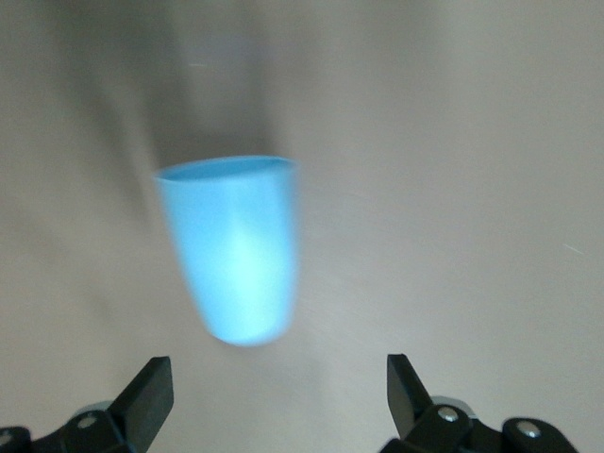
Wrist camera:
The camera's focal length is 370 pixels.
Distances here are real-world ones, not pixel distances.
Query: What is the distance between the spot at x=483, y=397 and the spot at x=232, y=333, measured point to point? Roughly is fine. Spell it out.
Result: Two hundred forty-three millimetres.
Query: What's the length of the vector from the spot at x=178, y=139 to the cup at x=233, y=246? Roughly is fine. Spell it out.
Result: Ninety-four millimetres.
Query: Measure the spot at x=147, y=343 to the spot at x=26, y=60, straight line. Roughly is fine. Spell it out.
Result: Two hundred one millimetres.
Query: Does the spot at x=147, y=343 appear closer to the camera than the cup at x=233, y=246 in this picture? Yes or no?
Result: No.
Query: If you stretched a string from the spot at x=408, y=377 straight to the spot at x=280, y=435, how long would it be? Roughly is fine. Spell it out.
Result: Two hundred twenty-two millimetres.
